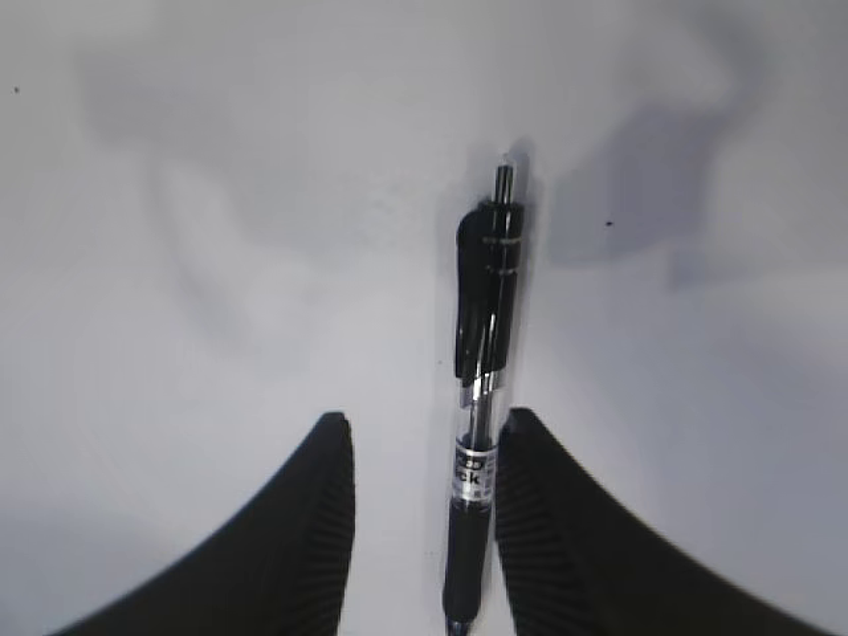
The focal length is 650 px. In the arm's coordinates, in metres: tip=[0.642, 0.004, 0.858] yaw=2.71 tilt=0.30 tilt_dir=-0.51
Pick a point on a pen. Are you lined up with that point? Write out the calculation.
Pen: pixel (490, 228)
Going straight down, the gripper lands at: (473, 318)
Gap right in the image: about 0.003 m
Gap up in the image: about 0.023 m
Image right, in the arm's axes = (cos(yaw), sin(yaw)) = (cos(2.71), sin(2.71)) = (-0.908, 0.418)
Image up, in the arm's axes = (-sin(yaw), cos(yaw)) = (-0.418, -0.908)
Move = gap right * image right + gap up * image up = 0.003 * (-0.908, 0.418) + 0.023 * (-0.418, -0.908) = (-0.012, -0.020) m
New position = tip + move = (0.642, 0.004) + (-0.012, -0.020) = (0.630, -0.016) m
Length of the move = sqrt((-0.012)^2 + (-0.020)^2) = 0.023 m
Lined up (within 0.02 m)? 0.023 >= 0.02, so no
